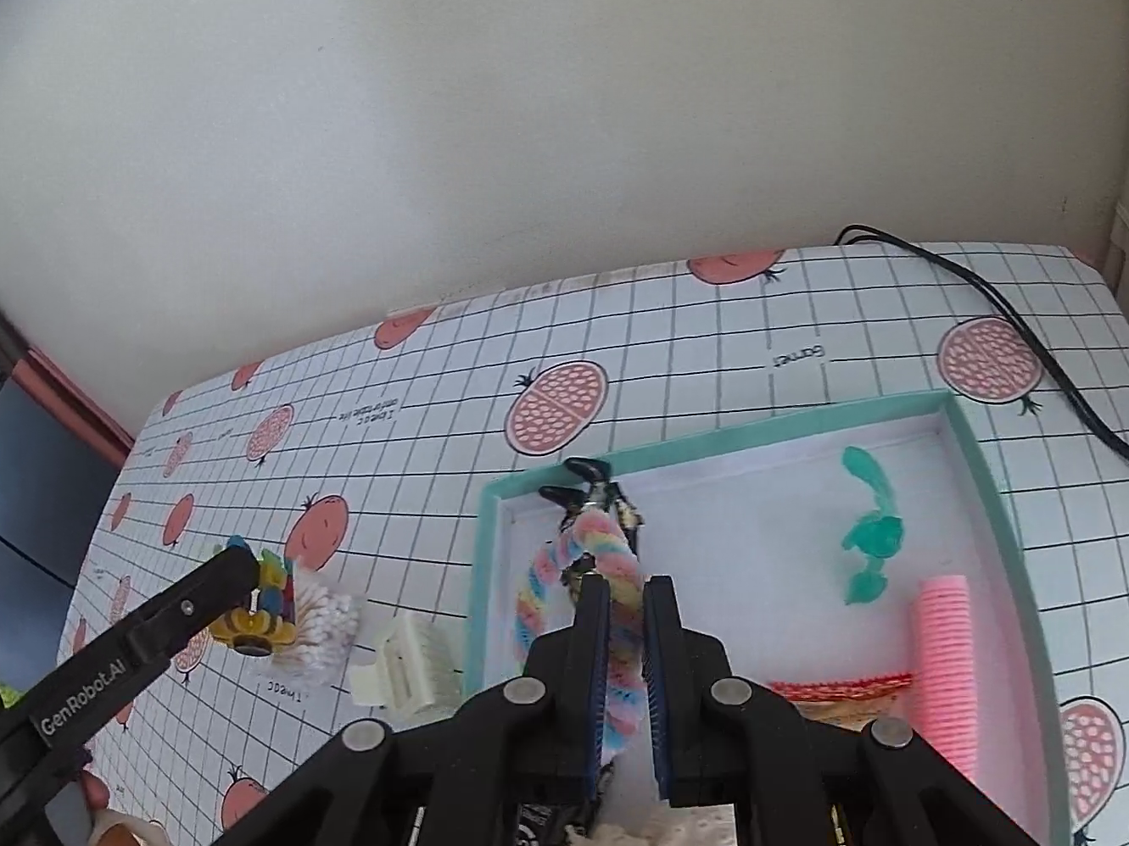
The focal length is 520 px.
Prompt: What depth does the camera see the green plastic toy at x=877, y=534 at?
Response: ~165 millimetres

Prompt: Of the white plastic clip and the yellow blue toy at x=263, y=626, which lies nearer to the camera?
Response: the yellow blue toy

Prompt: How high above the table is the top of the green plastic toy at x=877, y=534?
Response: ~53 millimetres

